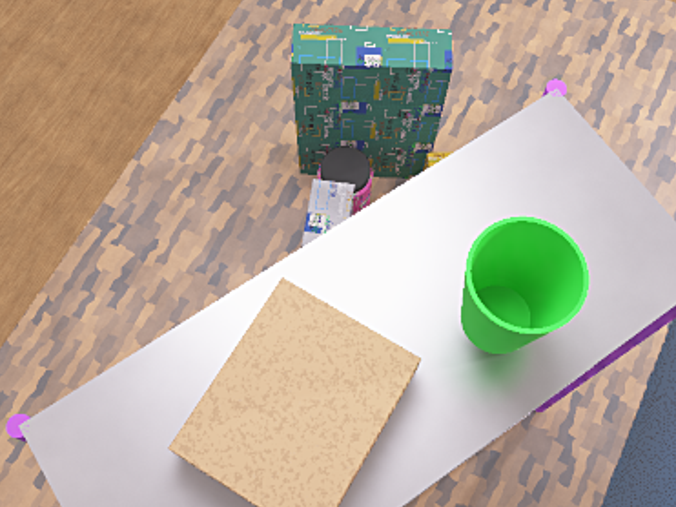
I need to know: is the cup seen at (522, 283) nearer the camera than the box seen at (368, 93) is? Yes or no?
Yes
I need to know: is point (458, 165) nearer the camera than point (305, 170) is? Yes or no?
Yes
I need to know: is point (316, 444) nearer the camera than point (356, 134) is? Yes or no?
Yes
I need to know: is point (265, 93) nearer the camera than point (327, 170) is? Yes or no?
No
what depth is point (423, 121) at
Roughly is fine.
110 cm
